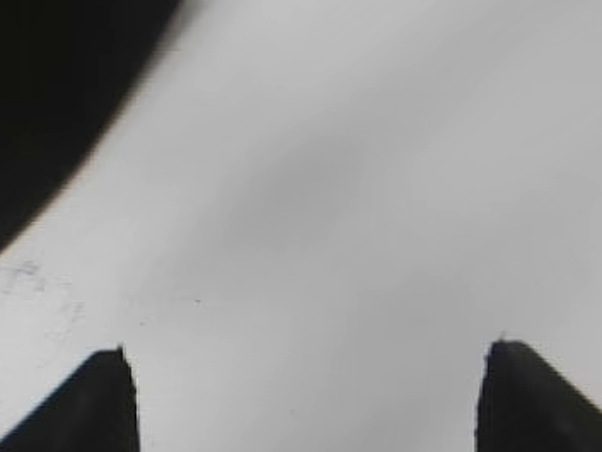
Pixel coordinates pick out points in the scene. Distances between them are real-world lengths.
Query: how far apart the spot at pixel (227,321) and the spot at pixel (326,309)
Answer in a sentence.
Result: It's about 4.3 cm.
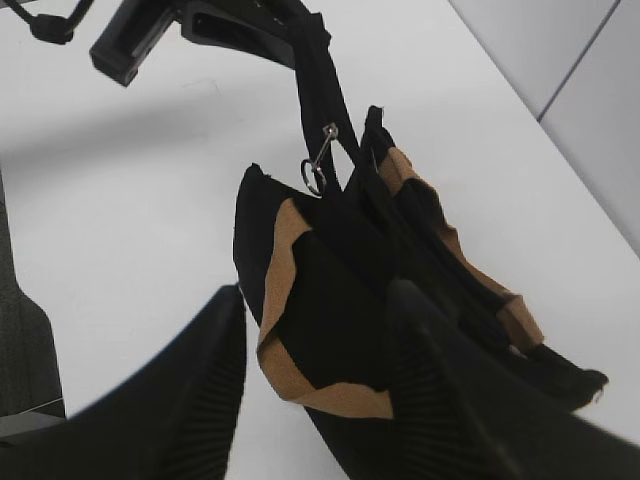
Query: how far apart the spot at pixel (476,127) and the spot at pixel (596,180)
Answer in a sentence.
Result: It's about 13.9 cm.
